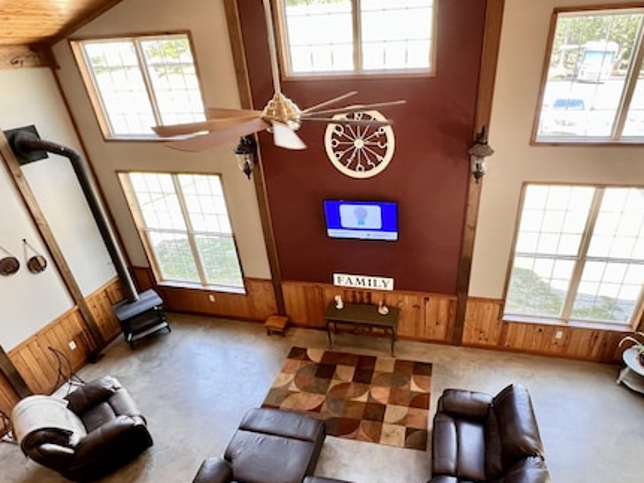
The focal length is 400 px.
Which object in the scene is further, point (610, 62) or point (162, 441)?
point (162, 441)

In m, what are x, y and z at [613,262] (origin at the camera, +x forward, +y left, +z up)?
(4.59, -3.65, -0.26)

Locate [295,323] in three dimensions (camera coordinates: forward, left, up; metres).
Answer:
(6.38, 0.40, -1.34)

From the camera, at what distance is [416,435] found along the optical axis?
4385 mm

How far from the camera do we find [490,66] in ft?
13.4

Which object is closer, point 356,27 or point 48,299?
point 356,27

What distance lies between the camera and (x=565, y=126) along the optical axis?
165 inches

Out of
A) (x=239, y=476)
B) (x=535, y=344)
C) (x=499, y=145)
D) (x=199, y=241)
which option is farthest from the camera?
(x=199, y=241)

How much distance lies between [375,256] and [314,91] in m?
2.22

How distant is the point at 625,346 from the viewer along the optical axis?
187 inches

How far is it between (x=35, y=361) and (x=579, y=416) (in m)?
6.86

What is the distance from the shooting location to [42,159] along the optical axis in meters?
5.52

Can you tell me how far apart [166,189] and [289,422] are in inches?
153

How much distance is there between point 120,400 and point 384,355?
338 centimetres

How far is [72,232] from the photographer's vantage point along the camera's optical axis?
235 inches

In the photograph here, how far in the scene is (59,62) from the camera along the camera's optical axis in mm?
5631

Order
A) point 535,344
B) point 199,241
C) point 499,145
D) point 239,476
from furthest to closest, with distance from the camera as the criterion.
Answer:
point 199,241, point 535,344, point 499,145, point 239,476

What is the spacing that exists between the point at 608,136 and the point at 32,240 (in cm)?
703

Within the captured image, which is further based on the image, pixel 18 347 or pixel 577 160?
pixel 18 347

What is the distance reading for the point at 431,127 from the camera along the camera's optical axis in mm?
4544

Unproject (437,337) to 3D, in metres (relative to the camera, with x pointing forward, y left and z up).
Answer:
(5.65, -1.73, -1.43)

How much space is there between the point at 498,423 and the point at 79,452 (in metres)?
4.11

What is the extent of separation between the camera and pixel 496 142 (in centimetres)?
440
